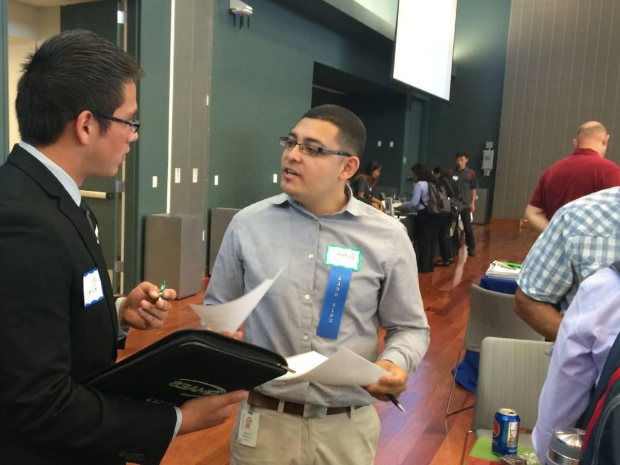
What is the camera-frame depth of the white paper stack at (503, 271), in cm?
410.2
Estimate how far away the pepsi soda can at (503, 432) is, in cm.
161.8
